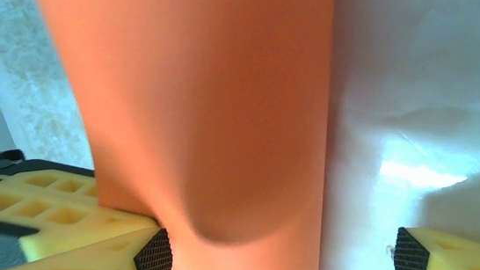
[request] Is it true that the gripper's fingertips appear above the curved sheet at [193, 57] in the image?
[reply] No.
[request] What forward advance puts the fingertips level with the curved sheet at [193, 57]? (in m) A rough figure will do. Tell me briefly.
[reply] Something like 0.02 meters.
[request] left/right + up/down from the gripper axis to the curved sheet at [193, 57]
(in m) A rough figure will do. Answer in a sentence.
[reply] Aligning the claw with the curved sheet at [193, 57] in the gripper's own frame takes 0.02 meters to the left and 0.05 meters up.
